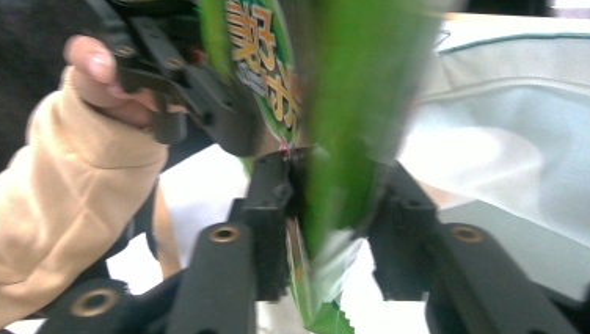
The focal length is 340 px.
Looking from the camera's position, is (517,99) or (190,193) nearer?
(517,99)

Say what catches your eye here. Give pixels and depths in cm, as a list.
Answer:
- cream sleeve (65,193): 26.3 cm
- tote (531,130): 17.9 cm
- snack bag (341,115): 6.2 cm

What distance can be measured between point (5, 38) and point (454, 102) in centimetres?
72.0

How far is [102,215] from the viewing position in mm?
279

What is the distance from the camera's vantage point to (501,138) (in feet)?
0.601

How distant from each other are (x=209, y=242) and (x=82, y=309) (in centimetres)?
2.3

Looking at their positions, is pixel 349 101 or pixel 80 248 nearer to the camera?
pixel 349 101

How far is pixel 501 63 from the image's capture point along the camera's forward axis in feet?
0.528

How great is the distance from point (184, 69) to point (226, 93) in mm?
23

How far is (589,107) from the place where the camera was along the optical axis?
0.156 meters

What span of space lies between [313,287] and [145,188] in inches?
9.30

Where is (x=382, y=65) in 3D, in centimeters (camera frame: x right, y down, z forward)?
(1.4, -1.7, 5.6)

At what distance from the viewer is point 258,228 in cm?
7.7

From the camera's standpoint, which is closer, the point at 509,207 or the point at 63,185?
the point at 509,207

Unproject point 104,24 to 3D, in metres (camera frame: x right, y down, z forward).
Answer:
(-0.086, -0.065, 0.152)

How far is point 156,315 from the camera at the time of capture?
0.210 ft

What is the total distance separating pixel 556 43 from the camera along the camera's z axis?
0.140 meters

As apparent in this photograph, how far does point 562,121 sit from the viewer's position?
17.2 cm
